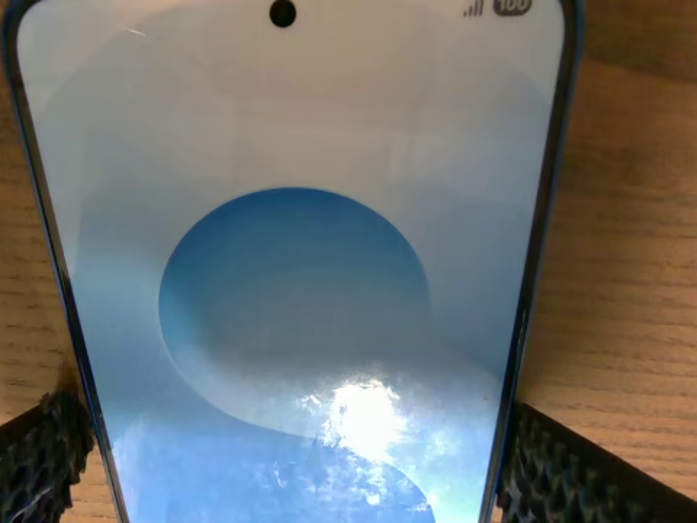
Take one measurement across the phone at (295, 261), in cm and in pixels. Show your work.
Actual size ≈ 7.5 cm
Endpoints: (54, 261), (537, 261)
Apparent size = 537 - 54 = 483 px
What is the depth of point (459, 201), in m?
0.068
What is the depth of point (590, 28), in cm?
6.7
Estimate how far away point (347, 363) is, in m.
0.079
